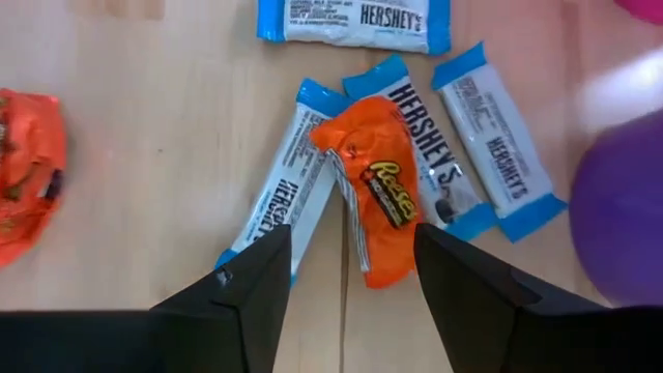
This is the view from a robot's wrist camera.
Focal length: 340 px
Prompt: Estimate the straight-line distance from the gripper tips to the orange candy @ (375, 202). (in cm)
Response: 3.7

